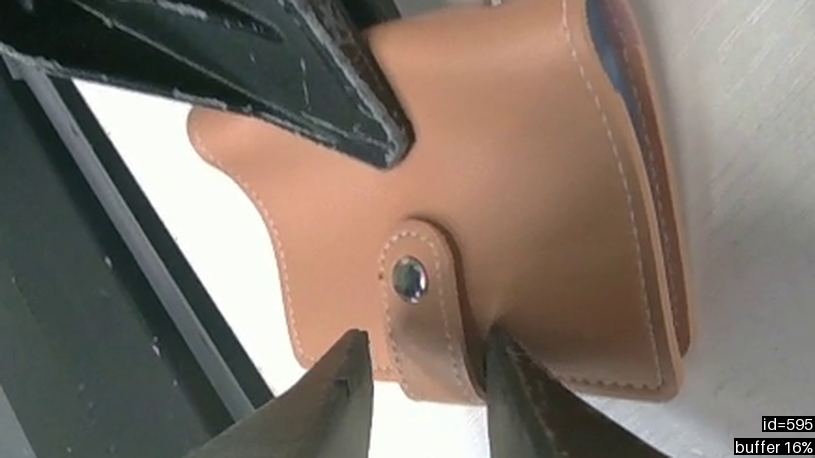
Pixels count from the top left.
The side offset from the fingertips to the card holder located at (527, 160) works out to 0.7 inches right.
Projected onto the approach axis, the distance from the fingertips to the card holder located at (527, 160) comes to 0.4 inches.
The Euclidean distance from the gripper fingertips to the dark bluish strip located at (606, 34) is 2.8 inches.
